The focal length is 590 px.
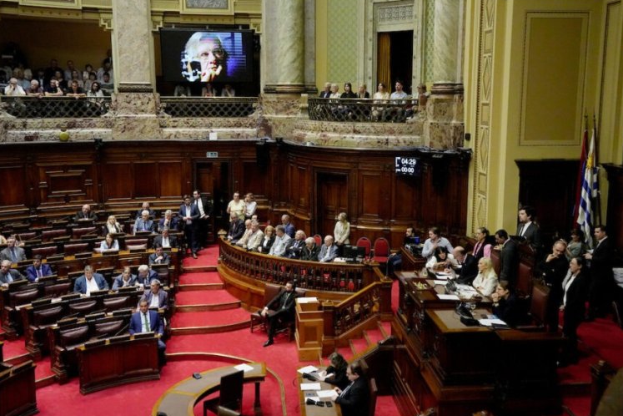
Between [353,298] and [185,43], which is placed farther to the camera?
[185,43]

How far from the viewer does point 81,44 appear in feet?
62.4

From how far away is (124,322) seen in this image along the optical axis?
9.83 meters

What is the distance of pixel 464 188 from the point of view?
1213 centimetres

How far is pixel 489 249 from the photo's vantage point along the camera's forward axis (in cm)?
917

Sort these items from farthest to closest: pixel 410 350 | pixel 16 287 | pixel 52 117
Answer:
pixel 52 117 → pixel 16 287 → pixel 410 350

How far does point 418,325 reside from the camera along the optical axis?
23.9 feet

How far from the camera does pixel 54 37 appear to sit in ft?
61.1

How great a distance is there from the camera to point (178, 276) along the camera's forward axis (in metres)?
13.0

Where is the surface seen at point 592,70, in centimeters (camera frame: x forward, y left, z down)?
(996, -480, -234)

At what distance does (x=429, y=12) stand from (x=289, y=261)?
7.57m

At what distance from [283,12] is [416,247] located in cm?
808

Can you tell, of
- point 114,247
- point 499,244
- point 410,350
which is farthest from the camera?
point 114,247

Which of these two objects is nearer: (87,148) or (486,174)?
(486,174)

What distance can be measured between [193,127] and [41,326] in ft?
26.6

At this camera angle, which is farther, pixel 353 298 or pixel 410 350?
pixel 353 298

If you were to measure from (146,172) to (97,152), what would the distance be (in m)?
1.33

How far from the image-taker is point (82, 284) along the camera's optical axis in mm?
10867

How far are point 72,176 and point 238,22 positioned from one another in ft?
21.7

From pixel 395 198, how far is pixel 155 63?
33.3 ft

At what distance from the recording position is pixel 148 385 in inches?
362

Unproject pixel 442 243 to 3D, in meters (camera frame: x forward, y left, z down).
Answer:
(10.85, -2.40, 0.65)

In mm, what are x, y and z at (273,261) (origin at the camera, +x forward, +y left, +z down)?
(11577, 725, 1042)
